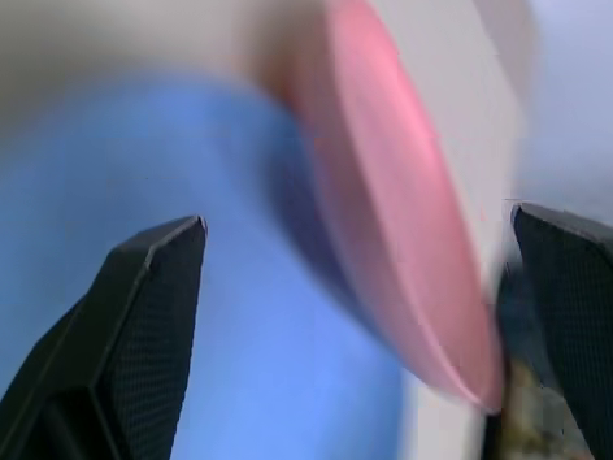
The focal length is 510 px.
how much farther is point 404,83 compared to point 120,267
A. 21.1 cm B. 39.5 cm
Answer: A
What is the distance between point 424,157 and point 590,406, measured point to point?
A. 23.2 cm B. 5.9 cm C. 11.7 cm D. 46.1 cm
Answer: A
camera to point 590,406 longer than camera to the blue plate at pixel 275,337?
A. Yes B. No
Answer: B
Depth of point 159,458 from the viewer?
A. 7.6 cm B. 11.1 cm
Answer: A
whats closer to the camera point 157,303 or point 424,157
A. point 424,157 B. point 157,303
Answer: B
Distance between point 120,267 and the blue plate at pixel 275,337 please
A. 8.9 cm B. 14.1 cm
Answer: B
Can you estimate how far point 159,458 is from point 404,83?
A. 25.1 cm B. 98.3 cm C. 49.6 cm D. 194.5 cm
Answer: A
